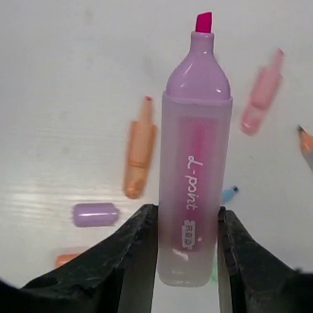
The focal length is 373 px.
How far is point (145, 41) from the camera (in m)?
0.431
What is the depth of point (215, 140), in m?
0.126
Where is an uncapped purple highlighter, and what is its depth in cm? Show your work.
Pixel: (195, 152)
Endpoints: (160, 148), (227, 151)
Span in the image = √((227 − 160)² + (151 − 148)²) = 67 px
Real span ≈ 2.4 cm
Depth = focal length × real span / span in the image = 373 × 2.4 / 67 = 13.4 cm
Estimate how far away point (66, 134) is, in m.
0.399
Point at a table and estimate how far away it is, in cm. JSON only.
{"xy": [13, 58], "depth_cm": 40.3}
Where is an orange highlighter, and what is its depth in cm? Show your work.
Pixel: (140, 157)
Endpoints: (132, 199), (148, 97)
Span in the image = √((148 − 132)² + (199 − 97)²) = 103 px
Real span ≈ 11.5 cm
Depth = focal length × real span / span in the image = 373 × 11.5 / 103 = 41.6 cm
